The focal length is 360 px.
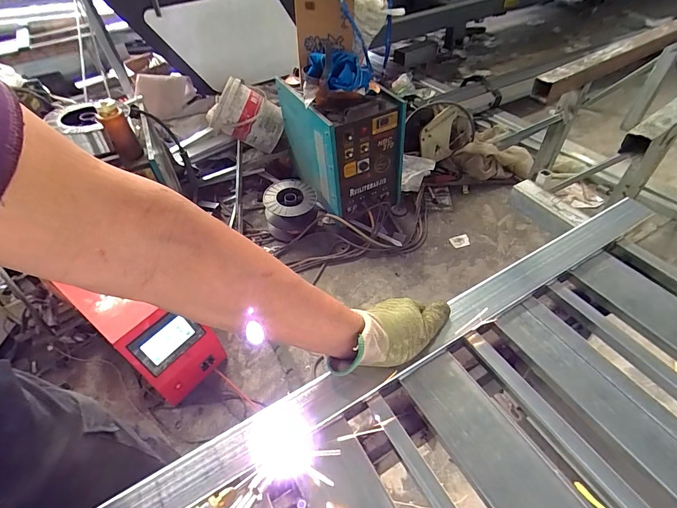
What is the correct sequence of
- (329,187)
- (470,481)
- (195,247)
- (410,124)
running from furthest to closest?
(410,124)
(329,187)
(470,481)
(195,247)

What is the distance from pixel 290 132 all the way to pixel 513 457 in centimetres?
180.1

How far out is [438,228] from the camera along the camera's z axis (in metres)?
1.913

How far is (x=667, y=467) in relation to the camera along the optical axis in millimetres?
377

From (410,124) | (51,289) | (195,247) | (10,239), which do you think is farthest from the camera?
(410,124)

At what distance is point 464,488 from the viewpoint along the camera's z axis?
14.87 inches

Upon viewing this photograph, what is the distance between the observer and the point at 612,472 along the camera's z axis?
1.244ft

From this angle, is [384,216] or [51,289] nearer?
[51,289]

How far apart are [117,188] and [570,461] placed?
504mm

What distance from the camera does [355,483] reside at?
386 mm

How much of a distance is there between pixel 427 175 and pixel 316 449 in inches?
71.81

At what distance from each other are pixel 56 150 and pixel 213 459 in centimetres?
33.7

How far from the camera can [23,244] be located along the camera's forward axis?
0.704ft

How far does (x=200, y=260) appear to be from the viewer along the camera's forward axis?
0.951 feet

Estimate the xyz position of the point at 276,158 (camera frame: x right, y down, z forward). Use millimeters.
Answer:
(-366, -561, 2131)

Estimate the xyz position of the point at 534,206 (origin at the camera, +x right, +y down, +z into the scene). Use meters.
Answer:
(0.397, -0.097, 0.736)

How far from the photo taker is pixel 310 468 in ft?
1.293

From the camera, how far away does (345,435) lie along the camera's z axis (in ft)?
1.377

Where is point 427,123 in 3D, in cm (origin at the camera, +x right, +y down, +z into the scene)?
(48.5, -71.7, 199.0)

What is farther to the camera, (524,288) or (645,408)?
(524,288)

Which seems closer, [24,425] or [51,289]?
[24,425]

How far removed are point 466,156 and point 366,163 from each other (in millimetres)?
816

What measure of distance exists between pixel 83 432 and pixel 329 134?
123.3 cm
